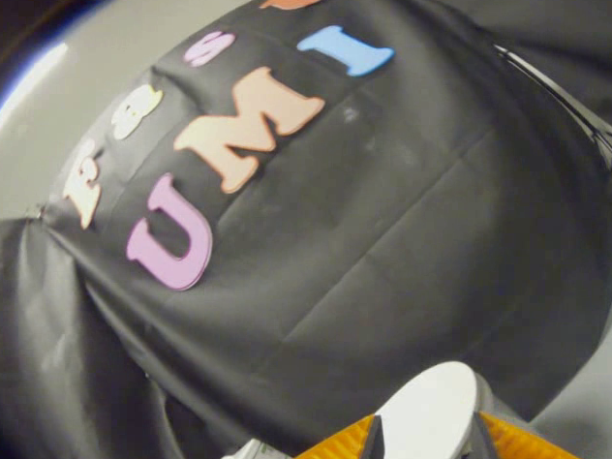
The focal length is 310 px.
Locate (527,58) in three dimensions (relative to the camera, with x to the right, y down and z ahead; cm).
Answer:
(66.1, -76.4, 74.7)

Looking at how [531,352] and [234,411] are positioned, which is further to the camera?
[234,411]

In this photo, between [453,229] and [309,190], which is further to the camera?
[309,190]

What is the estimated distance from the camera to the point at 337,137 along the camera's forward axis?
0.771 metres

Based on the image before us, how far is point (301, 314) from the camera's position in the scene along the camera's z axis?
0.721m

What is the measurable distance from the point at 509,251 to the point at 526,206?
0.139 m

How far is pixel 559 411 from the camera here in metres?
0.417

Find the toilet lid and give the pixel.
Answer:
(421, 437)

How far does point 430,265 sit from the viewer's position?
0.644 meters

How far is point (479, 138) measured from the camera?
66.0 centimetres

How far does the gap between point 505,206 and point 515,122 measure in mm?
302

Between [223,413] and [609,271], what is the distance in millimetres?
1211

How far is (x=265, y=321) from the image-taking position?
74.7cm

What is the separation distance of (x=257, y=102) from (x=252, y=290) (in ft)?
1.976

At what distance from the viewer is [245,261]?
795 mm

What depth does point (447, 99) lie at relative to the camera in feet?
2.305

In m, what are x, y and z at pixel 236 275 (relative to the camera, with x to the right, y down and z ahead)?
(-0.187, 0.126, 0.799)

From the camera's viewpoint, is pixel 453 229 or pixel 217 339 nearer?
pixel 453 229
